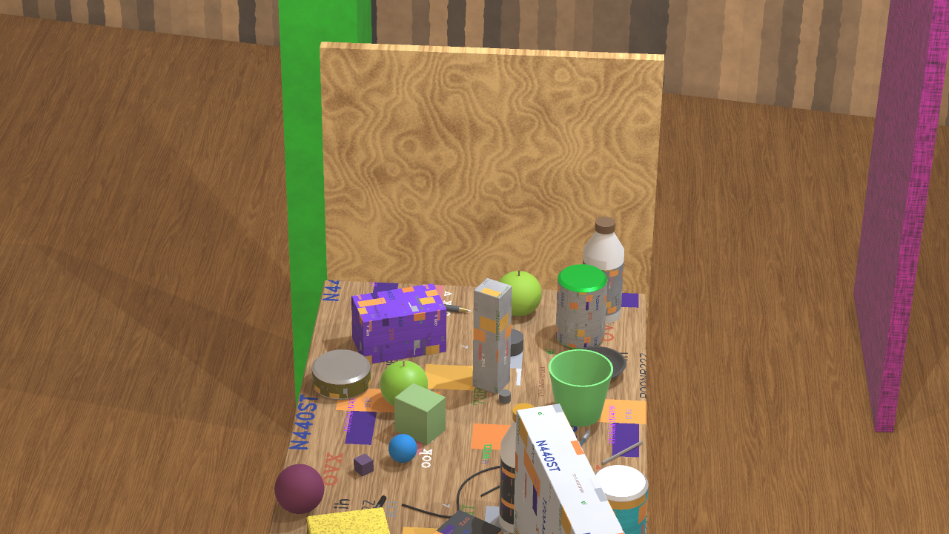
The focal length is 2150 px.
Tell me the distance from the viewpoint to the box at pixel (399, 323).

10.4ft.

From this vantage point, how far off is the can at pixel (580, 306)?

10.4ft.

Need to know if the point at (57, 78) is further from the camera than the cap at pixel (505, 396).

Yes.

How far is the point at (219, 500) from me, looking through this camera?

14.2ft.

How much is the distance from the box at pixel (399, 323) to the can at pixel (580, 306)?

0.9ft.

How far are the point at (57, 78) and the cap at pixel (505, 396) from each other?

10.1ft.

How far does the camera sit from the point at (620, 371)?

10.3ft.

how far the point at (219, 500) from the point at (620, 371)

4.7ft.

